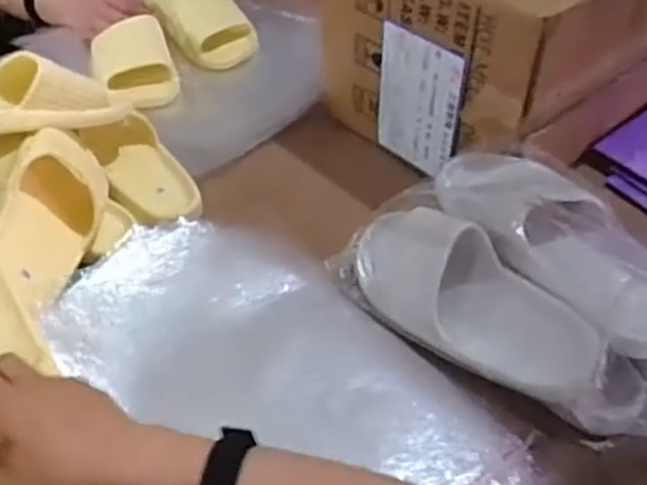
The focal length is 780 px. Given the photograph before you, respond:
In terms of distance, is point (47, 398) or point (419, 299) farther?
point (419, 299)

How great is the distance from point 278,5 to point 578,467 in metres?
0.715

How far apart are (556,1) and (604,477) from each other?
404 mm

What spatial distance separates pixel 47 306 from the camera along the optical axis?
654mm

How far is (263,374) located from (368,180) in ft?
1.190

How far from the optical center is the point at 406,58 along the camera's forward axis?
81.3 cm

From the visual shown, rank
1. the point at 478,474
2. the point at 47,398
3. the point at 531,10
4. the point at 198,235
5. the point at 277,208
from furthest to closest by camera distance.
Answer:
the point at 277,208 → the point at 198,235 → the point at 531,10 → the point at 478,474 → the point at 47,398

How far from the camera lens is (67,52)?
106.1 centimetres

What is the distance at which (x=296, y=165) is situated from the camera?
90.1 centimetres

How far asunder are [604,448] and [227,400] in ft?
1.041

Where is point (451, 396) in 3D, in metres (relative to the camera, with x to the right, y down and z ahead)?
(0.108, 0.130, 0.653)

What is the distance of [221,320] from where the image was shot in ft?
2.234

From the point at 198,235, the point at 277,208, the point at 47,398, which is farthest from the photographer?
the point at 277,208

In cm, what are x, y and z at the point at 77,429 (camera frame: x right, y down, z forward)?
(-15.3, 11.6, 46.7)

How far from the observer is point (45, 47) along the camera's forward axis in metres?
1.065

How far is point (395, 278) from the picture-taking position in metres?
0.708

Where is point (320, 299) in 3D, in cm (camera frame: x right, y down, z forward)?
(-0.3, 5.4, 71.6)

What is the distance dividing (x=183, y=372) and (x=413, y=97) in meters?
0.381

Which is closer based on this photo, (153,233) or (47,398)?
(47,398)

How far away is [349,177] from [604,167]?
0.942 feet

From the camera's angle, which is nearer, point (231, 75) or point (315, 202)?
point (315, 202)

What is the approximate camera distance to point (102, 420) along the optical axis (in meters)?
0.471

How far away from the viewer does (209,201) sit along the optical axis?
85.2cm
